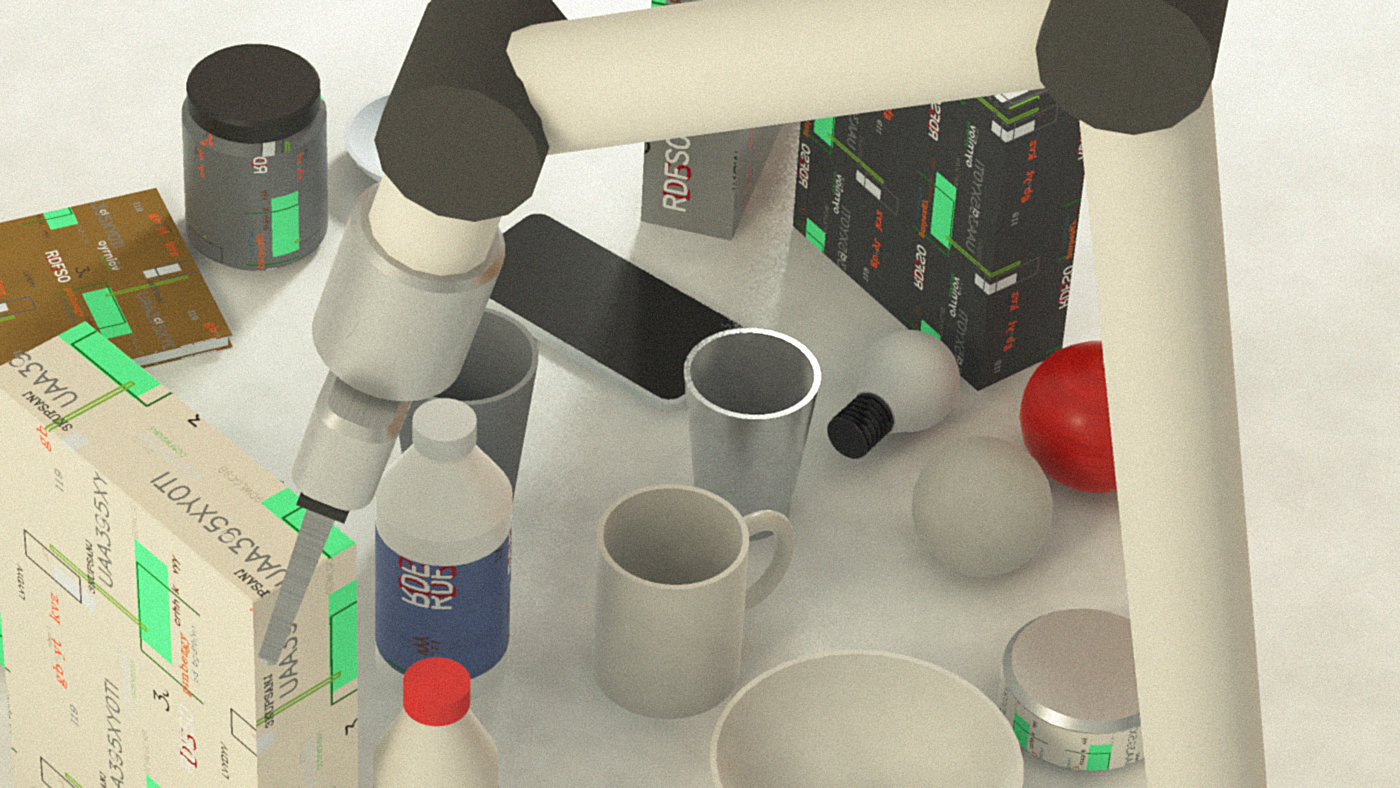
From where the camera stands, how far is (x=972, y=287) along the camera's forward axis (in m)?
2.413

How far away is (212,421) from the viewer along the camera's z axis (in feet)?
7.888

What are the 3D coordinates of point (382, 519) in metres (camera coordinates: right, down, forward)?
(-0.151, 0.060, 2.199)

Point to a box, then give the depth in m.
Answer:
[953, 219], 2.403 m

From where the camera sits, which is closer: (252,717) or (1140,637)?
(1140,637)

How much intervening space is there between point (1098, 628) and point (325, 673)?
451mm

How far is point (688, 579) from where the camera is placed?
7.517 ft

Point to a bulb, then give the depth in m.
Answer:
[896,391], 2.384 m

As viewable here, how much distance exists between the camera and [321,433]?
5.791 feet

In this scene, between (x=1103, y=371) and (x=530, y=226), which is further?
(x=530, y=226)

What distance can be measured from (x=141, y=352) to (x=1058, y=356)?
0.480 m

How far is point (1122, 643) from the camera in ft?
7.421

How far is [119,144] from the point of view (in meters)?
2.570

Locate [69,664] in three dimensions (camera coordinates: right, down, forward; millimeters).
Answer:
(-285, 122, 2092)

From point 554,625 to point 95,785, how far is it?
0.909ft

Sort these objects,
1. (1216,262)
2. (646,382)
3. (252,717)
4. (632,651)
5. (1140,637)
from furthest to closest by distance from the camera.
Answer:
(646,382)
(632,651)
(252,717)
(1140,637)
(1216,262)

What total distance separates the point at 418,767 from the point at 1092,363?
0.481 meters

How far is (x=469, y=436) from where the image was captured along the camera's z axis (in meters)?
2.173

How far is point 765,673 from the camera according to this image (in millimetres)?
2218
